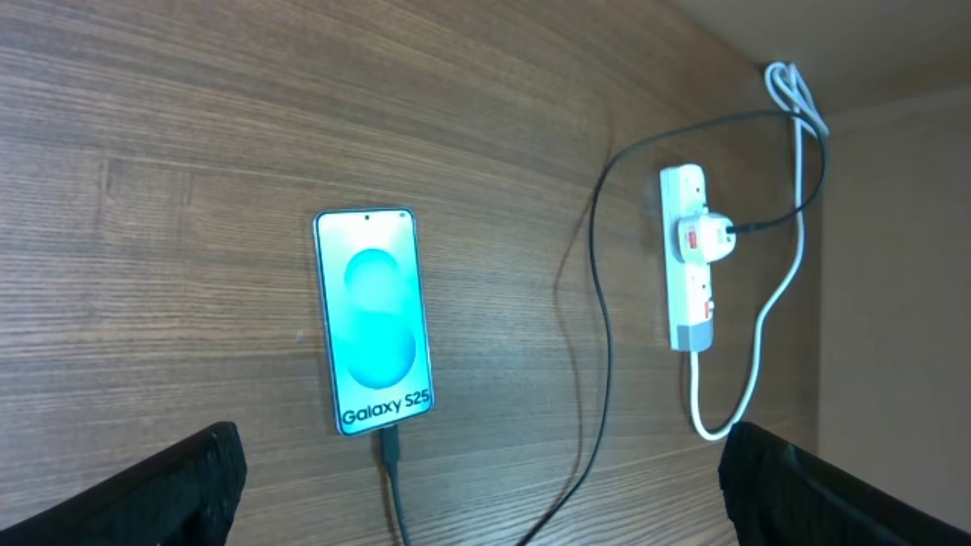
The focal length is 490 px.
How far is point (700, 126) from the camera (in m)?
0.60
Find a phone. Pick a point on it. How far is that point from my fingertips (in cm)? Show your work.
Where the fingertips would meet: pixel (481, 447), depth: about 9.5 cm
Phone: pixel (369, 272), depth: about 32.9 cm
Ahead = object depth - fingertip depth = 32.9 - 9.5 = 23.4 cm
Right of the fingertips: about -7.7 cm
Down from the fingertips: about -3.5 cm
Straight-line distance = sqrt(ahead^2 + right^2 + down^2) = sqrt(23.4^2 + (-7.7)^2 + (-3.5)^2) = 24.9 cm
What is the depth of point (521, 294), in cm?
42.0
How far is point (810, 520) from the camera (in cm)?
7.1
